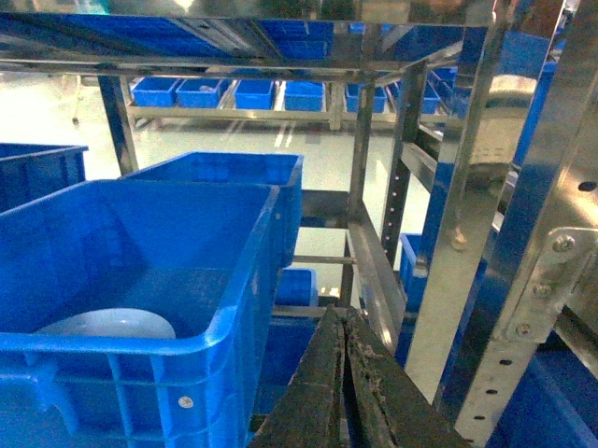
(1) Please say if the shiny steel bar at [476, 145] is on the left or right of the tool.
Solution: right
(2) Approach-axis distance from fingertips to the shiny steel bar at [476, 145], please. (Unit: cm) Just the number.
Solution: 16.5
